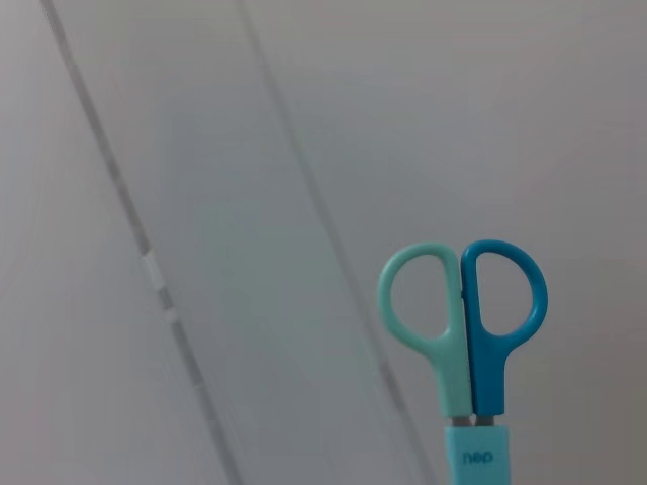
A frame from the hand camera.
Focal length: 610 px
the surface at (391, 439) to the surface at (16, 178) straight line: 0.497 metres
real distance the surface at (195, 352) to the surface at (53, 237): 0.213 metres
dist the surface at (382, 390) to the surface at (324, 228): 0.152 metres
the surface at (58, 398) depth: 0.683 metres
